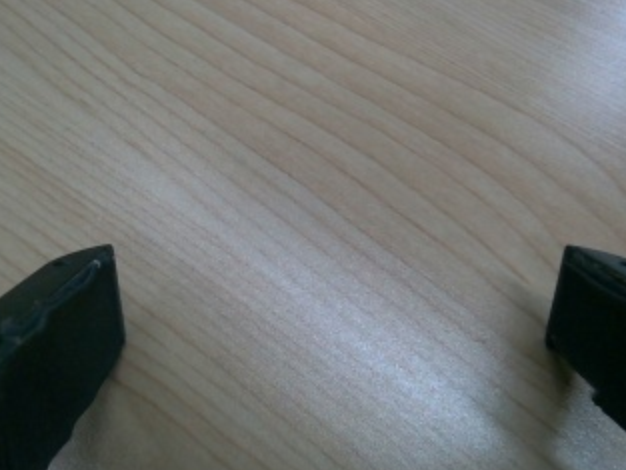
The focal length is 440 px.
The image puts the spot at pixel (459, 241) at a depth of 10.9 centimeters.
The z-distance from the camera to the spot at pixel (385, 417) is 9.1 centimeters.
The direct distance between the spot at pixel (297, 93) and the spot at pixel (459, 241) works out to 6.3 centimeters.
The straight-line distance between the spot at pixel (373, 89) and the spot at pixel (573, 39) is 7.0 centimeters.
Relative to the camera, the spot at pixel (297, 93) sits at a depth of 12.9 centimeters.
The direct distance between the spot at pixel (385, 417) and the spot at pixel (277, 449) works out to 2.3 centimeters.
